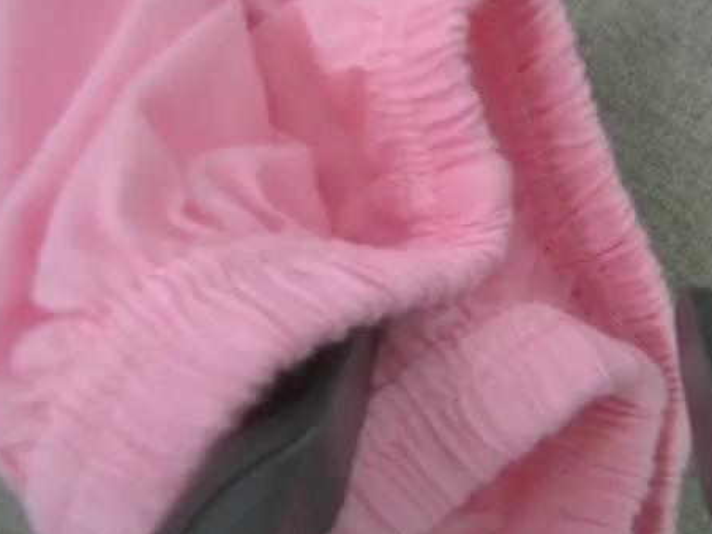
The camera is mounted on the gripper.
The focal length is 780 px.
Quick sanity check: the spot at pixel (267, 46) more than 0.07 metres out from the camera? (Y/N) Y
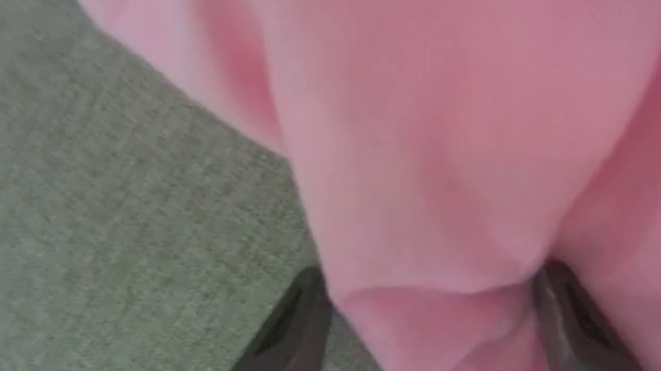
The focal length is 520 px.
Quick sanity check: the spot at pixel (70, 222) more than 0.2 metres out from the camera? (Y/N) N
